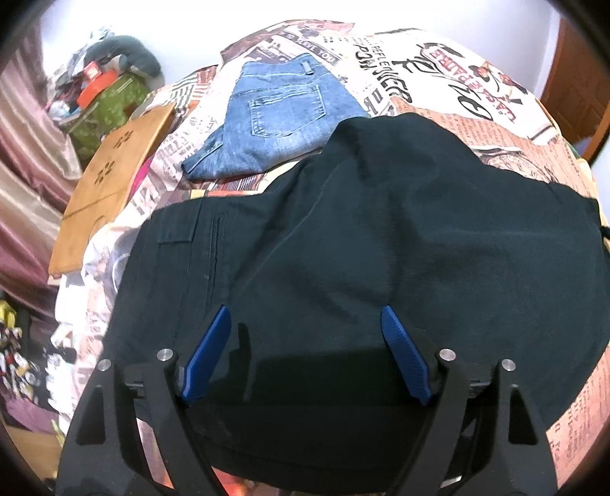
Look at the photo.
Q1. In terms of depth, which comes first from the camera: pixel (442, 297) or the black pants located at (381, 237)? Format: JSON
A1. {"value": "pixel (442, 297)"}

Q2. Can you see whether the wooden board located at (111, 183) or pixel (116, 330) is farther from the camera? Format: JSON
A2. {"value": "wooden board located at (111, 183)"}

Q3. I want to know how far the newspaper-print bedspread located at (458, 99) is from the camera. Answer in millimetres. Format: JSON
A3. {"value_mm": 247}

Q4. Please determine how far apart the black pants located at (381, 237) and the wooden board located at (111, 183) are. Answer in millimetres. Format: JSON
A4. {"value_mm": 560}

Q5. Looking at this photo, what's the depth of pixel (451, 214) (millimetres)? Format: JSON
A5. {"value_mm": 116}

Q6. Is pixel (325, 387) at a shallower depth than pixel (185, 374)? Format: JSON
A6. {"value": false}

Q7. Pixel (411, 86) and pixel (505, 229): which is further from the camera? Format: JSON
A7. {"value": "pixel (411, 86)"}

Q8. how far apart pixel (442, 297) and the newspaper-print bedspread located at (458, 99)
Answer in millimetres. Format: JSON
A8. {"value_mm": 328}

